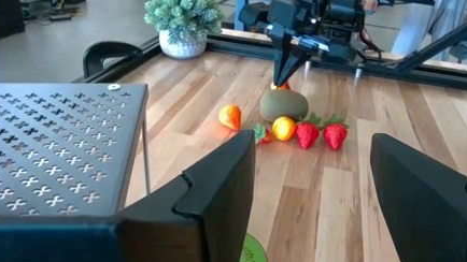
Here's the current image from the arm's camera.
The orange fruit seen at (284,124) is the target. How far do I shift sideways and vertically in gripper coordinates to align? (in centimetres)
1cm left, 15cm down
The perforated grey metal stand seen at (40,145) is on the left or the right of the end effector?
left
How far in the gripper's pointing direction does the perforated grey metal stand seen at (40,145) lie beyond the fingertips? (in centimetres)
9cm
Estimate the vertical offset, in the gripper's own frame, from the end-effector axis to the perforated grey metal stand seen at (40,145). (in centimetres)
4cm down
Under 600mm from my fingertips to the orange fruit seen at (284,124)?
yes
